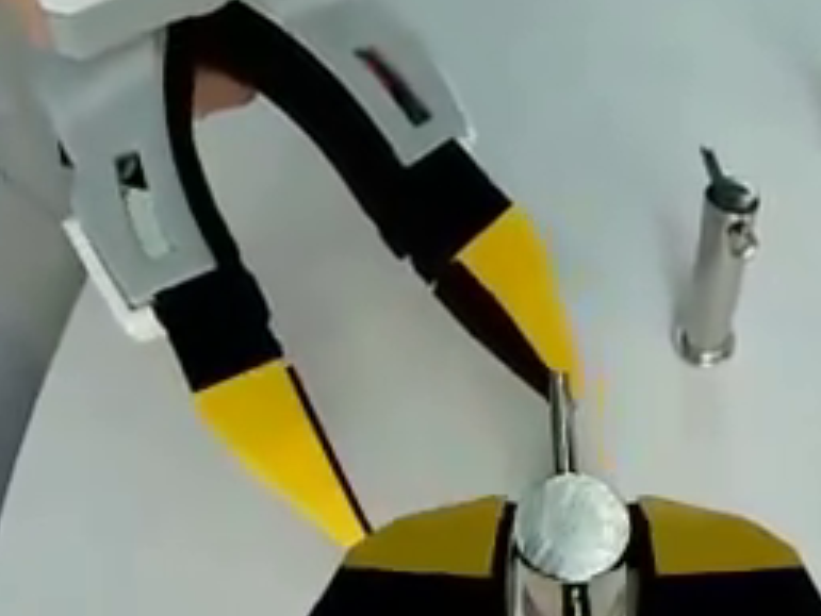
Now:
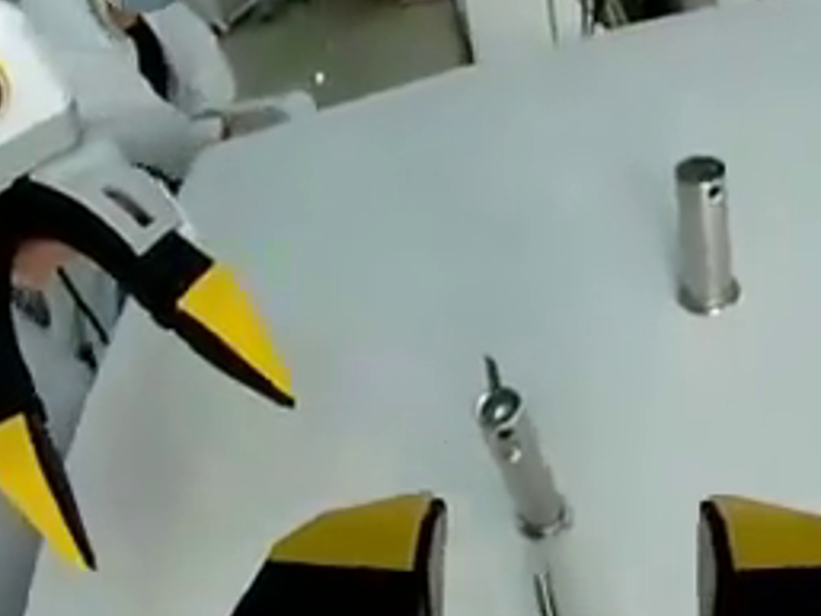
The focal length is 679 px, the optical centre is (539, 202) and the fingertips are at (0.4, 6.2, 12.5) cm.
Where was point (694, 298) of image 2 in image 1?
out of view
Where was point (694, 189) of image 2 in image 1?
out of view
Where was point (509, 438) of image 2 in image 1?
[740, 233]
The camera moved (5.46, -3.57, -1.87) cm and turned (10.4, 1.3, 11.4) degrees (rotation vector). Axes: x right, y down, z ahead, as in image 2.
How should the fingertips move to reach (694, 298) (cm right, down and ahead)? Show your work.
In image 1: out of view, so can't triangulate
Estimated depth ≈ 27.5 cm
Right of the camera ≈ 6.4 cm
Down from the camera ≈ 4.0 cm
Offset = (right, down, depth) − fingertips = (6.4, 4.0, 27.5) − (0.4, 6.2, 12.5) = (6.0, -2.2, 15.0) cm
Between the fingers? no
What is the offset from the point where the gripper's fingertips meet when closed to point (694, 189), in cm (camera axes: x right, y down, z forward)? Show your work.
In image 1: out of view, so can't triangulate
Estimated depth ≈ 24.3 cm
Right of the camera = (x − centre x) × depth / focal length = (694 − 539) × 24.3 / 679 = 5.5 cm
Down from the camera = (y − centre y) × depth / focal length = (189 − 202) × 24.3 / 679 = -0.5 cm
Offset = (right, down, depth) − fingertips = (5.5, -0.5, 24.3) − (0.4, 6.2, 12.5) = (5.1, -6.7, 11.8) cm
Between the fingers? no
